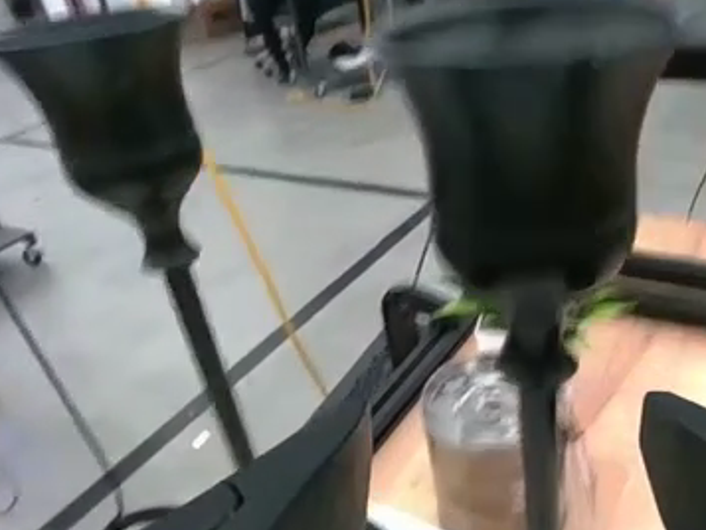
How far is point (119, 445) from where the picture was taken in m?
1.784

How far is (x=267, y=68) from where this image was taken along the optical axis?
16.176ft

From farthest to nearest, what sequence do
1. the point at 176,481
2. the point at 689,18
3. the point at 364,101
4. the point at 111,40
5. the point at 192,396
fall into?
1. the point at 364,101
2. the point at 192,396
3. the point at 176,481
4. the point at 689,18
5. the point at 111,40

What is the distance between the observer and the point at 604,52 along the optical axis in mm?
63

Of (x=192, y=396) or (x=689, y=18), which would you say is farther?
(x=192, y=396)

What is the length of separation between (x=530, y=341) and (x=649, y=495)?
0.330 m

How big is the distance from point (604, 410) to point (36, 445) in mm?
1822

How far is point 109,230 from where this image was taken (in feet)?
10.162

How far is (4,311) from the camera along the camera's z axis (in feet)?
8.506

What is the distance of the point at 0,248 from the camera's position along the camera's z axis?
2.807 meters

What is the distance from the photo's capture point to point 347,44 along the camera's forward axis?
4.656 meters

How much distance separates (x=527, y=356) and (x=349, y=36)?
489.7 centimetres

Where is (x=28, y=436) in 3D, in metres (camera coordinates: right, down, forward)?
(-0.902, 0.485, 1.905)

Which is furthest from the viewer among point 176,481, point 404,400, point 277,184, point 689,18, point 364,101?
point 364,101

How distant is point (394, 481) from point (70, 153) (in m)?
0.335

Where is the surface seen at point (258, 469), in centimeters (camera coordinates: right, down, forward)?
(-1.1, 2.5, 7.8)

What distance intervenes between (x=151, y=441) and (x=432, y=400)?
159.9 cm

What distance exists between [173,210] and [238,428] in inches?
2.29

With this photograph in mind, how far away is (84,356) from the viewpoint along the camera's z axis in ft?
7.250

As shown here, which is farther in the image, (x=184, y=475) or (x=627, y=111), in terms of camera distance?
(x=184, y=475)

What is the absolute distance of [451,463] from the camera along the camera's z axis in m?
0.310

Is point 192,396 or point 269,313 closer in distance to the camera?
point 192,396

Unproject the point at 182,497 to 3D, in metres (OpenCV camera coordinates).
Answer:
(-0.402, 0.558, 1.567)
